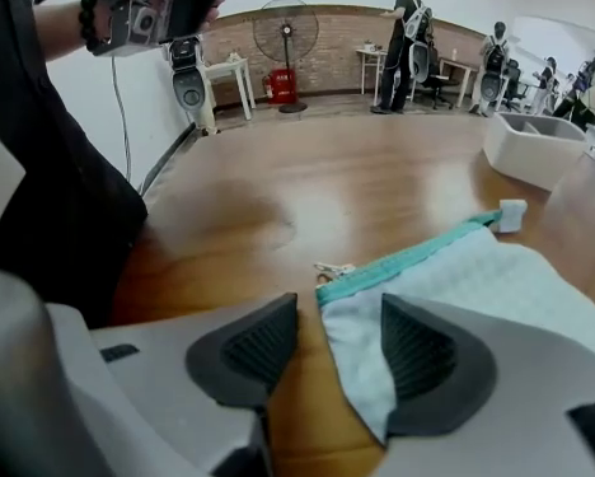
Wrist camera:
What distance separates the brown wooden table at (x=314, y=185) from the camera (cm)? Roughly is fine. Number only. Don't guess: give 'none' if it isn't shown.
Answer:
19
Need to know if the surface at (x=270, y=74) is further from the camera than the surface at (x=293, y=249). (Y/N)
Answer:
Y
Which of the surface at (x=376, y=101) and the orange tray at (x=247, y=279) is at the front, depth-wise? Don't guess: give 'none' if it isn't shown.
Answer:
none
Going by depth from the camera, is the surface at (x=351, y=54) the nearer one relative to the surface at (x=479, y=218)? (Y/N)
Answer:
N
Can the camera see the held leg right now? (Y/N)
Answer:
N
